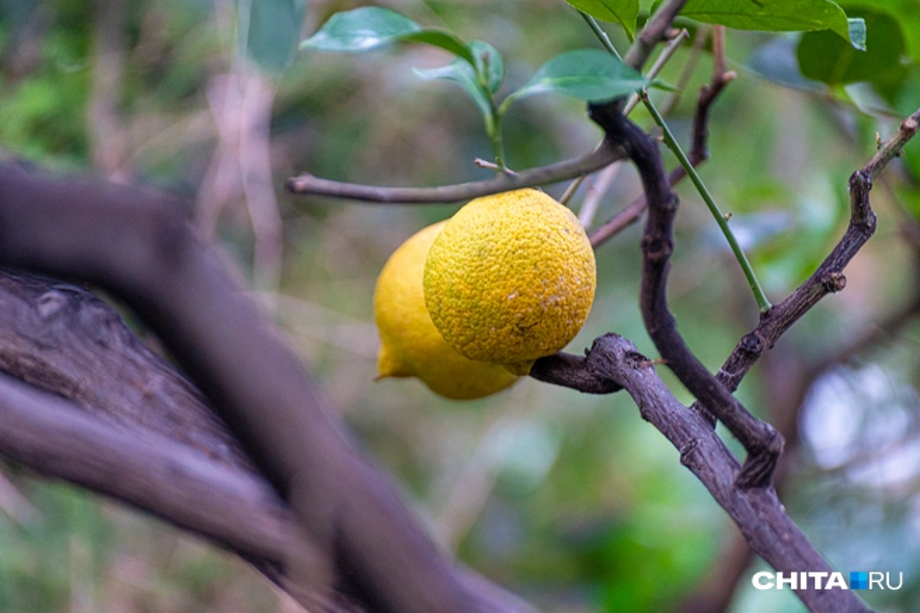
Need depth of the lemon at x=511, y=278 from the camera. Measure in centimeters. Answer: 44.9 cm, roughly.
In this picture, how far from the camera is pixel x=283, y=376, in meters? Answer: Roughly 0.357 m.
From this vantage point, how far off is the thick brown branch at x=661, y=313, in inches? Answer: Approximately 17.5 in.
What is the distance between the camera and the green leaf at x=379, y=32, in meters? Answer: I'd say 0.465 m.
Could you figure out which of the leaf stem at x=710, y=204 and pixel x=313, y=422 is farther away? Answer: That's the leaf stem at x=710, y=204.
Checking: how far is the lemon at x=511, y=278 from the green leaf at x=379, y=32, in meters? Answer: Around 0.111 m.
